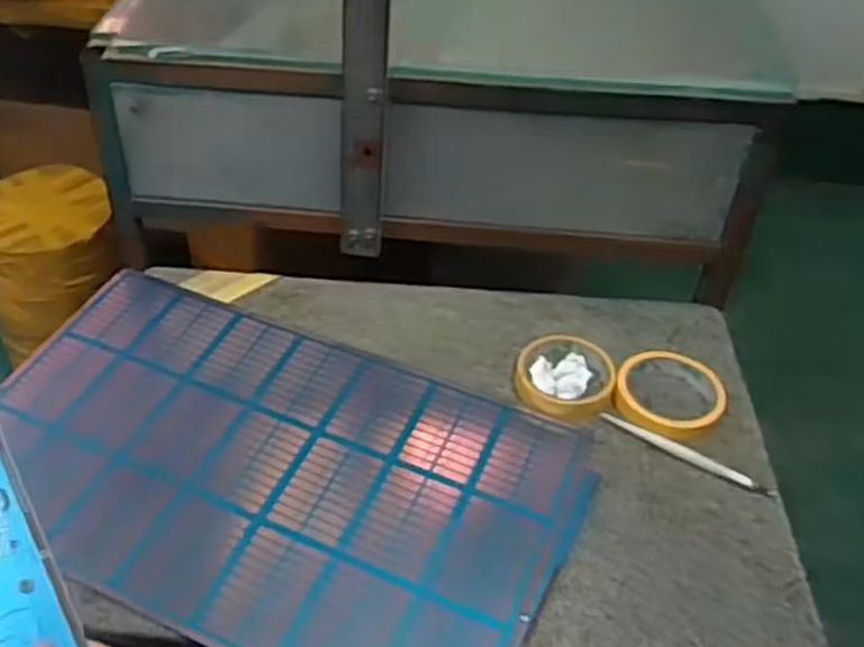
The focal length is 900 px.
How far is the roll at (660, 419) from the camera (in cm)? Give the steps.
Edges: (613, 395), (728, 396)
Actual span ≈ 10.7 cm
Span in pixels = √((728 − 613)² + (396 − 395)²) = 115 px
Depth = focal length × actual span / span in pixels = 900 × 10.7 / 115 = 83.7 cm
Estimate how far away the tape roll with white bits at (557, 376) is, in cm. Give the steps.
Edges: (512, 378), (616, 378)
Actual span ≈ 9.8 cm
Span in pixels = 616 − 512 = 104 px
Depth = focal length × actual span / span in pixels = 900 × 9.8 / 104 = 84.8 cm
